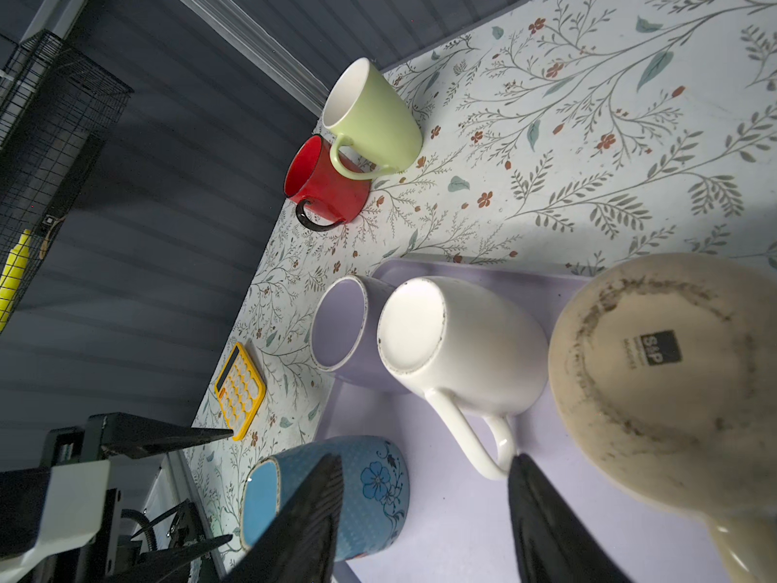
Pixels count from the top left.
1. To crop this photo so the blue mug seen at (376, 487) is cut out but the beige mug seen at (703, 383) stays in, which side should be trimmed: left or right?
Left.
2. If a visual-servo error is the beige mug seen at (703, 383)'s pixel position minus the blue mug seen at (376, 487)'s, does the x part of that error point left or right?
Right.
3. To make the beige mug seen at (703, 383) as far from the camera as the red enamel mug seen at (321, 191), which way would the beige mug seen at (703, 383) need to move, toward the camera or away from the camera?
Away from the camera.
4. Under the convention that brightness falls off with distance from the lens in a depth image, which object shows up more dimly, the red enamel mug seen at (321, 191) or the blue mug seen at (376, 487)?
The red enamel mug.
